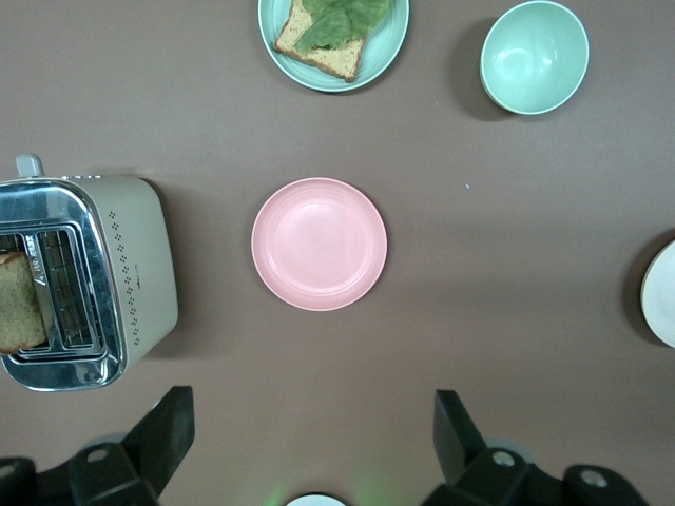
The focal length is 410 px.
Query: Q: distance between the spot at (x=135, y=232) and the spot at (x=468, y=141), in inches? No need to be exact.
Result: Around 19 in.
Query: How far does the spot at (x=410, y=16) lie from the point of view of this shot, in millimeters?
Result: Around 557 mm.
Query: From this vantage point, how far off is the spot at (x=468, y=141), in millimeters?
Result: Around 589 mm.
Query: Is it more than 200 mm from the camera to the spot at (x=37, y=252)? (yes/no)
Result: Yes.
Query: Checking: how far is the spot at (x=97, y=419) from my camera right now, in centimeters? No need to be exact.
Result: Around 69 cm.
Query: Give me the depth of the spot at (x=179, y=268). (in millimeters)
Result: Around 637 mm.
